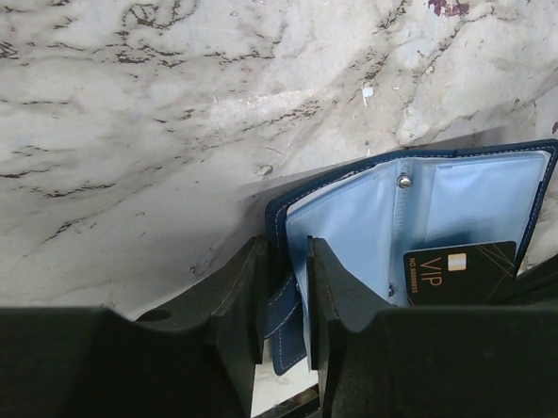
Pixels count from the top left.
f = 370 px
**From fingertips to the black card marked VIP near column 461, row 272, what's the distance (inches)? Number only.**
4

